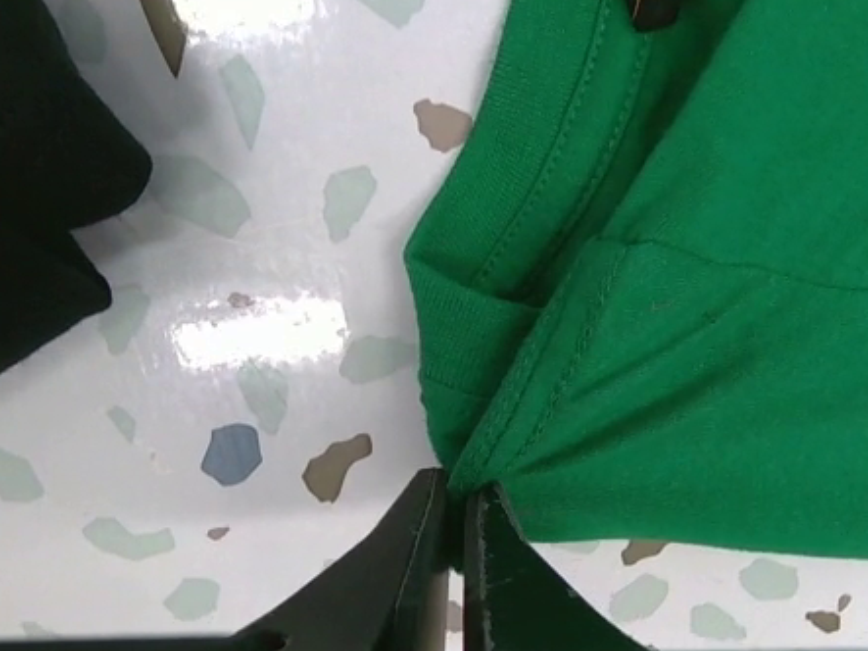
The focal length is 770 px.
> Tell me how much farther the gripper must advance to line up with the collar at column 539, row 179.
approx. 4.0 cm
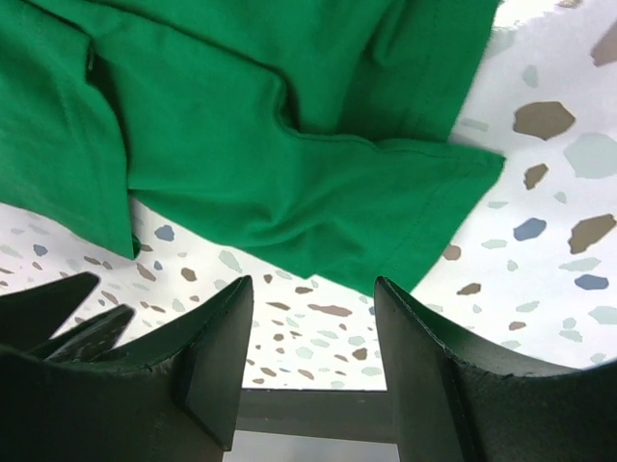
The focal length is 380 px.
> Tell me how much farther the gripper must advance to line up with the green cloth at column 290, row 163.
approx. 4.4 cm
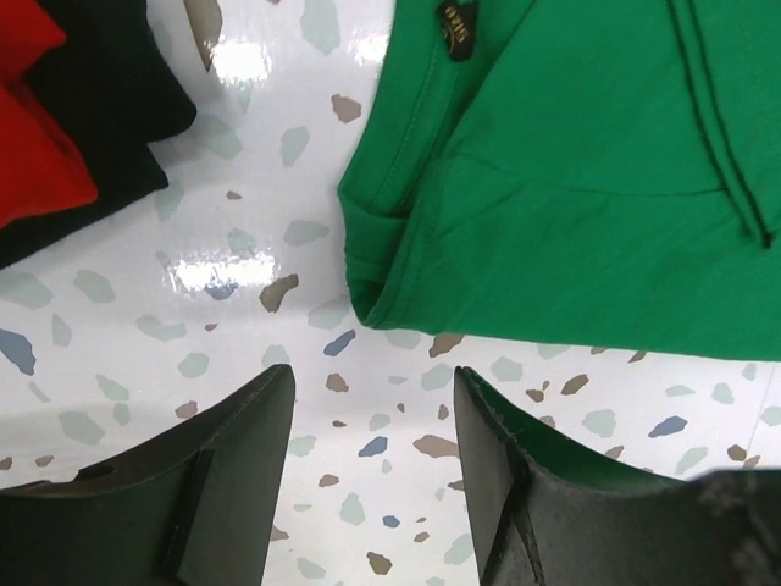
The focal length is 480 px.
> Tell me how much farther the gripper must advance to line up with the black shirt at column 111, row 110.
approx. 4.1 cm
